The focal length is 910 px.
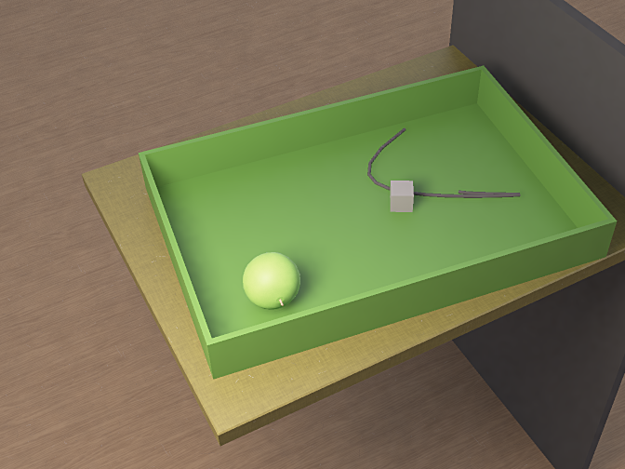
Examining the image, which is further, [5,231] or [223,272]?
[5,231]

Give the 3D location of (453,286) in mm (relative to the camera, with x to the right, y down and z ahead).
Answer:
(194, 71, 1259)

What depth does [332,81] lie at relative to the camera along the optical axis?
2952 millimetres

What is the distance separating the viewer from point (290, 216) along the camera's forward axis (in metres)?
1.416

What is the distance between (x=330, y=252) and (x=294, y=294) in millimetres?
127

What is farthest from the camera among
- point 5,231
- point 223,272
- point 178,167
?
point 5,231

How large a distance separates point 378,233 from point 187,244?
0.290 metres

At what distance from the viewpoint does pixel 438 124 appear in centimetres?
156.1

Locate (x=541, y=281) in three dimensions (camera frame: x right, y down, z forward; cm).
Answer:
(33.0, 6.8, 131.6)

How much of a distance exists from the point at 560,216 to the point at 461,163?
0.185 metres

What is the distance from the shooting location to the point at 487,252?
4.439ft

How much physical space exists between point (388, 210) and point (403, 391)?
0.814 metres

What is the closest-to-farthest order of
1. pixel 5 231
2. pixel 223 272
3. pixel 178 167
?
pixel 223 272 → pixel 178 167 → pixel 5 231

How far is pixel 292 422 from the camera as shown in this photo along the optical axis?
6.790 feet

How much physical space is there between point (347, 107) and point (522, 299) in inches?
17.00

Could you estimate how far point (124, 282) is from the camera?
2.376 metres

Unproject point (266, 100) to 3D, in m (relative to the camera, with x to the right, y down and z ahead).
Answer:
(-0.146, -0.427, 2.894)

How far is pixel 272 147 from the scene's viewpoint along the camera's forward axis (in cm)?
150.0

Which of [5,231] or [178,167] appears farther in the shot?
[5,231]

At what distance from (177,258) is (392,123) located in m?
0.493

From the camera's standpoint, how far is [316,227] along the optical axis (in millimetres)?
1398

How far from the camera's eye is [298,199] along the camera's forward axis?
1.442 m
